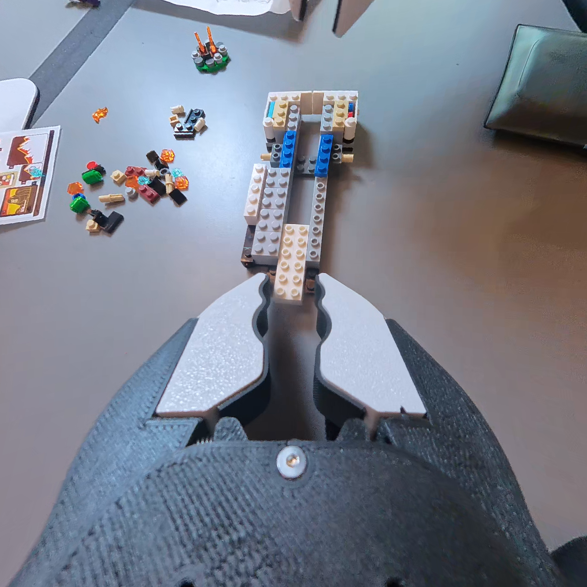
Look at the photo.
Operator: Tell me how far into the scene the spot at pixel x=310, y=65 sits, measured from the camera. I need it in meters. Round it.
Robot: 0.21 m.
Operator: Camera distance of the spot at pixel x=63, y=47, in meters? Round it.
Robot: 0.26 m.
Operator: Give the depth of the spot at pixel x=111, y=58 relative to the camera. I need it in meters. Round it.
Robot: 0.24 m.
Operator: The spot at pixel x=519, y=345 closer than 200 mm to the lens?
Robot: Yep.
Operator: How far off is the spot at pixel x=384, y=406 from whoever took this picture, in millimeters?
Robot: 64 mm.
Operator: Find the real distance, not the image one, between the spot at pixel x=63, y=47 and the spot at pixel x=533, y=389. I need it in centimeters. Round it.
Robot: 49 cm.
